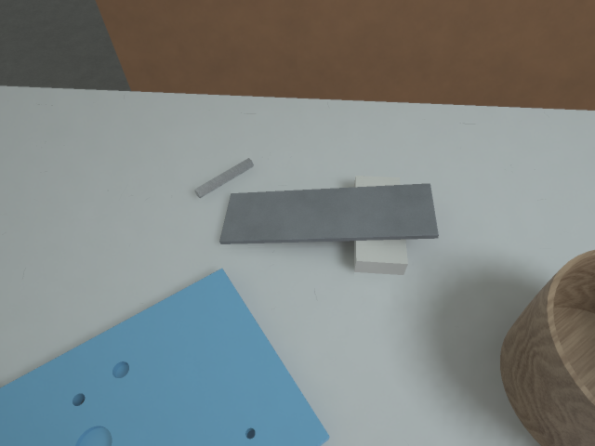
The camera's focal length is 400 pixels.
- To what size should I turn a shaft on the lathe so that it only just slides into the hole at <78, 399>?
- 0.7 cm
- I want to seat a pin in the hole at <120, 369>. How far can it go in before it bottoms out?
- 0.5 cm
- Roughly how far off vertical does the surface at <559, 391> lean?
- 1 degree
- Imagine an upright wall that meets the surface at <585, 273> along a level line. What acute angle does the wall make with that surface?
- 2 degrees
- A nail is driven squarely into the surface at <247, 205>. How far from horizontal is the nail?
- 81 degrees
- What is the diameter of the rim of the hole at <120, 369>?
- 1.0 cm
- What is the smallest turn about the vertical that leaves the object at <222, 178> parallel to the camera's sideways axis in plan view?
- 41 degrees
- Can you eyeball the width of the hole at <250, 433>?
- 0.5 cm
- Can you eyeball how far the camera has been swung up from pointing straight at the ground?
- 37 degrees
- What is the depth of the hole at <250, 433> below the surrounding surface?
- 0.7 cm
